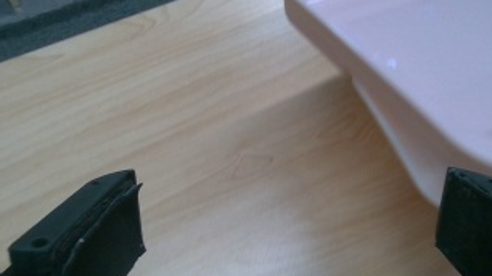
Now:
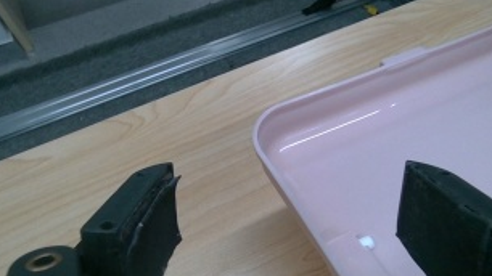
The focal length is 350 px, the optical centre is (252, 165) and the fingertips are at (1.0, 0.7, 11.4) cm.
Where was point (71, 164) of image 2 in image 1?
[86, 60]
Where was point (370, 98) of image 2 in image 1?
out of view
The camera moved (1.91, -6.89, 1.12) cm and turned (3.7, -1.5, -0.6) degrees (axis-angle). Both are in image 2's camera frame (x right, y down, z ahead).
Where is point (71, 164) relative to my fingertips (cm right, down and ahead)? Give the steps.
Match in image 1: (86, 60)
Lens distortion: small
With the camera's turn undone = (86, 60) rotated by (-3.7, 1.5, 0.6) degrees = (101, 84)
Disparity in y = 84 - 164 = -80 px
Pixels from centre = 84 - 165 = -81 px
Depth = (focal length * move down - pixels from centre * move ahead) / disparity = (350 * (-6.89) - (-81) * 1.12) / (-80) = (-2411.5 - (-90.72)) / (-80) = -2320.78 / (-80) = 29.0 cm
Right of the camera = (x - centre x) * depth / focal length = (71 - 252) * 29.0 / 350 = -15.0 cm
Down from the camera = (y - centre y) * depth / focal length = (164 - 165) * 29.0 / 350 = -0.1 cm
From the fingertips = (right, down, depth) - fingertips = (-15.0, -0.1, 29.0) - (1.0, 0.7, 11.4) = (-16.0, -0.8, 17.6) cm
Between the fingers? no
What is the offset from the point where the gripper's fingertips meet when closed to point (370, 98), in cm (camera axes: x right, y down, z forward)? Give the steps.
Match in image 1: out of view, so can't triangulate
Depth ≈ 20.3 cm
Right of the camera = (x - centre x) * depth / focal length = (370 - 252) * 20.3 / 350 = 6.8 cm
Down from the camera = (y - centre y) * depth / focal length = (98 - 165) * 20.3 / 350 = -3.9 cm
From the fingertips = (right, down, depth) - fingertips = (6.8, -3.9, 20.3) - (1.0, 0.7, 11.4) = (5.8, -4.6, 8.9) cm
Between the fingers? no
